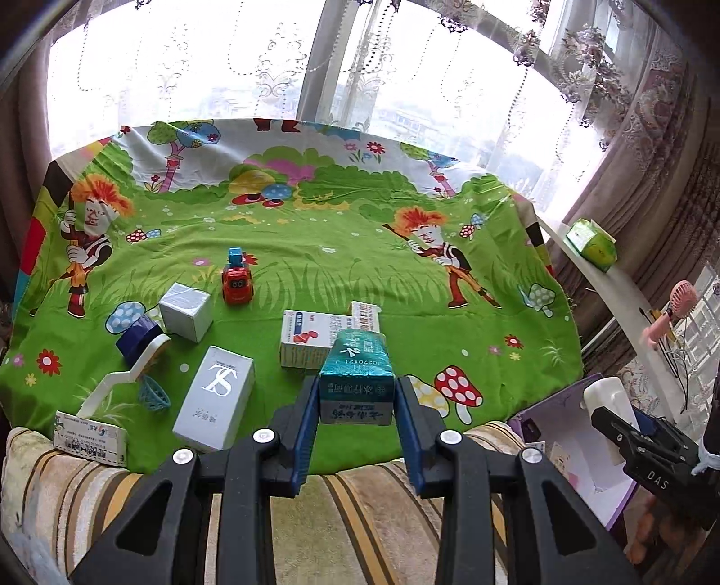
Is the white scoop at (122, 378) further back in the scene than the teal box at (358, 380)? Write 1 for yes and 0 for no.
1
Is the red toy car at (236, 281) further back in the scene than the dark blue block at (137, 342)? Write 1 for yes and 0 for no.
1
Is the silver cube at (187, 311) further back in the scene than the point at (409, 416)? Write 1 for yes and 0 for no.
1
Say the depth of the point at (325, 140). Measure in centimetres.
~52.0 centimetres.
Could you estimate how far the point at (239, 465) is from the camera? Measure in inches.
~2.4 inches.
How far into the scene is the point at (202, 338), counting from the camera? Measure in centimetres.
~25.1 centimetres.
